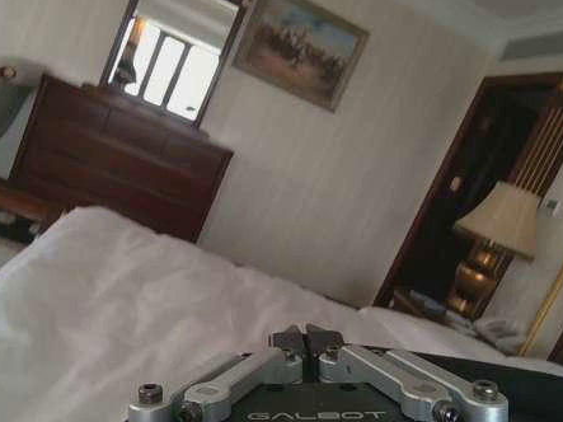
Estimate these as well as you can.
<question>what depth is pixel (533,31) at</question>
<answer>Close to 344.6 centimetres.</answer>
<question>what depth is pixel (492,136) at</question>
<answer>Close to 375.0 centimetres.</answer>
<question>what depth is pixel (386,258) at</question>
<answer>Close to 400.6 centimetres.</answer>
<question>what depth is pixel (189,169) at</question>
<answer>Close to 309.5 centimetres.</answer>
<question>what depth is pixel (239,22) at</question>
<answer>Close to 338.4 centimetres.</answer>
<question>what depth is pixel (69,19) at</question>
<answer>Close to 320.4 centimetres.</answer>
